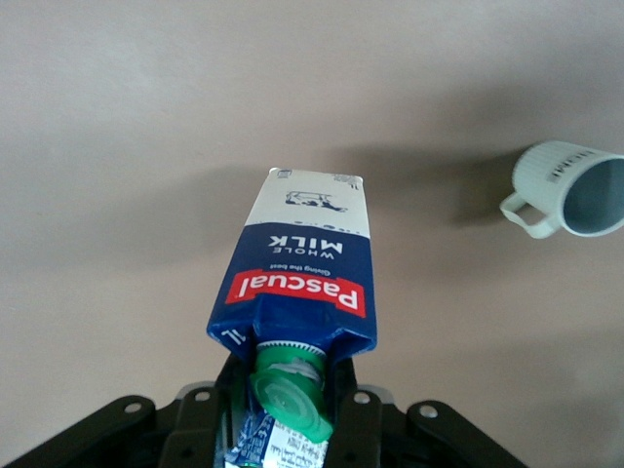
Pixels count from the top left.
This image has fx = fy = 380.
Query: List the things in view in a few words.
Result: Milk carton, white mug, black gripper
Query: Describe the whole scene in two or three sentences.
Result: A blue and white Pascual whole milk carton with a green cap lies on a plain pale surface, with its capped end between the black gripper fingers. A white mug lies on its side to the right, with its opening facing the lower right.
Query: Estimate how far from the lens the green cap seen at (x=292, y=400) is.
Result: about 13.0 cm
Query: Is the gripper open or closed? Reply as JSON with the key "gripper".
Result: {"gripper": "open"}
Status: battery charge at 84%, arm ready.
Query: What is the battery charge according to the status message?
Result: The battery charge is 84%.
